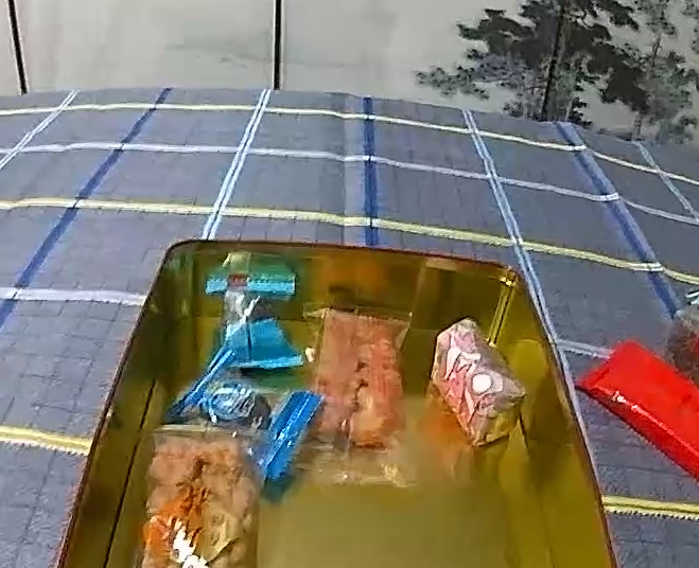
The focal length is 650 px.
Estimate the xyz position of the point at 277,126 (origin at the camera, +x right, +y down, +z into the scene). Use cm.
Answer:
(-6.2, -14.6, 58.6)

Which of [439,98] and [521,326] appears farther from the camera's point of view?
[439,98]

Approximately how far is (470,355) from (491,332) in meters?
0.052

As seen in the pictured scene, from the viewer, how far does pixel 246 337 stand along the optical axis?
0.303 meters

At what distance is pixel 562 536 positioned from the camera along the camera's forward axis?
0.754 ft

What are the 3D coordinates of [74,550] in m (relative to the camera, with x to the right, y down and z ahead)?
(-0.082, 0.079, 0.172)

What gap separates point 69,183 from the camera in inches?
18.56

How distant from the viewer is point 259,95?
658mm

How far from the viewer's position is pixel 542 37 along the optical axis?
110.8cm

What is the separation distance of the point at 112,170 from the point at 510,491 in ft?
1.270

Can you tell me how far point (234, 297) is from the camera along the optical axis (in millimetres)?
312

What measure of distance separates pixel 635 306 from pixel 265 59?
0.919 meters

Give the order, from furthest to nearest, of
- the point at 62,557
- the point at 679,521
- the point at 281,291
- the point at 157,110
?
the point at 157,110
the point at 281,291
the point at 679,521
the point at 62,557

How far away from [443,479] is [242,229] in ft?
0.738

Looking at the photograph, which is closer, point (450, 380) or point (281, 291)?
point (450, 380)

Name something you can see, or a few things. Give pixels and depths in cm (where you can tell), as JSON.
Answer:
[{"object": "red pack", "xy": [676, 422], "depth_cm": 30.2}, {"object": "clear peanut pack", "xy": [193, 544]}, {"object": "gold tin", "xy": [570, 512], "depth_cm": 22.7}]

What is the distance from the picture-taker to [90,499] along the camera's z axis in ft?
0.624

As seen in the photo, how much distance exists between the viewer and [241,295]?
12.33 inches
